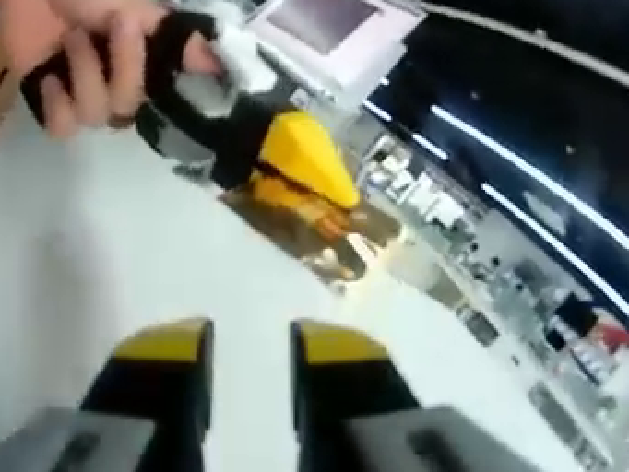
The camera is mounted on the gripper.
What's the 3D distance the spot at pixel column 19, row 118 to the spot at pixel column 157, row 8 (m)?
0.15
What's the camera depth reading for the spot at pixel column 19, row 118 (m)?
0.22
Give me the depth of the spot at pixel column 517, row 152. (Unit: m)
4.45
